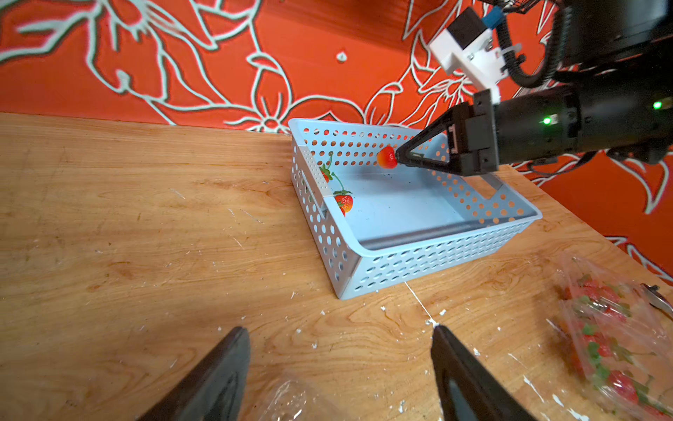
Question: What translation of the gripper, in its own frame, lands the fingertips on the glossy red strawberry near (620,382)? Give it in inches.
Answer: right: 9.9 inches; down: 5.6 inches; forward: 2.3 inches

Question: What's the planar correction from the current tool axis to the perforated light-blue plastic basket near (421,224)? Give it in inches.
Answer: right: 4.8 inches; down: 3.8 inches

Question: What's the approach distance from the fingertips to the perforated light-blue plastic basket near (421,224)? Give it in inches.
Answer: 9.4 inches

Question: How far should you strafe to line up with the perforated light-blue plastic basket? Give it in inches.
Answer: right: 4.8 inches

